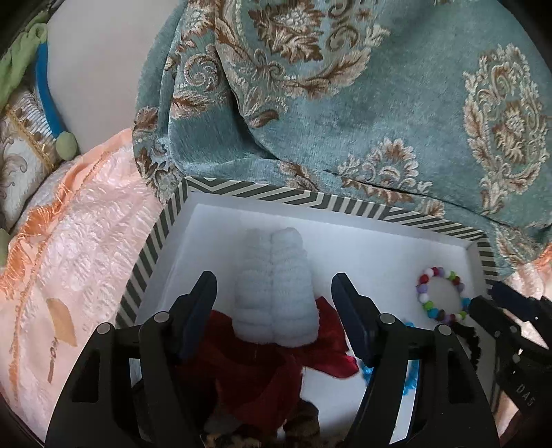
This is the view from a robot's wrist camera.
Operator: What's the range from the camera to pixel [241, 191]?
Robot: 175 mm
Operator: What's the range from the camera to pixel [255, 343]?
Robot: 109 mm
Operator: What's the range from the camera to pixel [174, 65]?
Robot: 151 mm
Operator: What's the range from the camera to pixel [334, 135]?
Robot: 198 mm
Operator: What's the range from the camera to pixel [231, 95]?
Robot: 177 mm
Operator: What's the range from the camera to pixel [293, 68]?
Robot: 169 mm
